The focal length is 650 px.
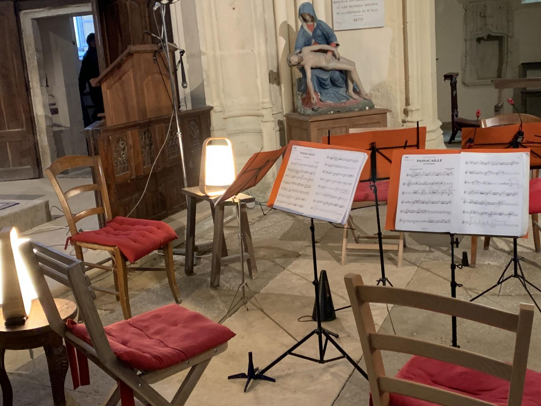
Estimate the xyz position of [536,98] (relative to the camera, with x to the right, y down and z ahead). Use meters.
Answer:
(4.15, -1.62, 9.95)

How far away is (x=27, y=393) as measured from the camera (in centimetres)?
299

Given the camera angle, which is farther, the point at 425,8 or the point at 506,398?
the point at 425,8

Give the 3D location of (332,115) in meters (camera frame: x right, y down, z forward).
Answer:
(0.54, -0.75, 5.57)

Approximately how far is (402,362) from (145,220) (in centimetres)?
175

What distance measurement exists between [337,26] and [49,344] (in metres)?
4.50

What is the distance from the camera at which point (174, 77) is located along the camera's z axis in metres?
5.73

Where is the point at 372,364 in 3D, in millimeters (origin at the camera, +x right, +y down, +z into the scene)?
(265, 419, 1690)

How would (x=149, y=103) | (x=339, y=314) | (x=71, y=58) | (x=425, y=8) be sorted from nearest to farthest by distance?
(x=339, y=314)
(x=149, y=103)
(x=425, y=8)
(x=71, y=58)

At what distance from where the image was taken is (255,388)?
2.86 meters

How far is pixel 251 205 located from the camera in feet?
20.1

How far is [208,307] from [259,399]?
44.1 inches

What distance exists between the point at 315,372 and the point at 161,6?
3068 mm

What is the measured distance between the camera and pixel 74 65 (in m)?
8.81

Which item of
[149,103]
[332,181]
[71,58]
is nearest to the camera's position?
[332,181]

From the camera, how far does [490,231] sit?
238 centimetres

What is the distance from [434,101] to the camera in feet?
21.9

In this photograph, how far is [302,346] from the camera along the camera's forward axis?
3214 mm

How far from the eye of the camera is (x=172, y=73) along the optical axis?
4.99 meters

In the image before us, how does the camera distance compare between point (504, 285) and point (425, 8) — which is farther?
point (425, 8)

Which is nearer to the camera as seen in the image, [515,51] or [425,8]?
[425,8]

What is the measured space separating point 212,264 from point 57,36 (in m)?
5.63

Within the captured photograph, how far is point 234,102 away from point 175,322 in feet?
13.5
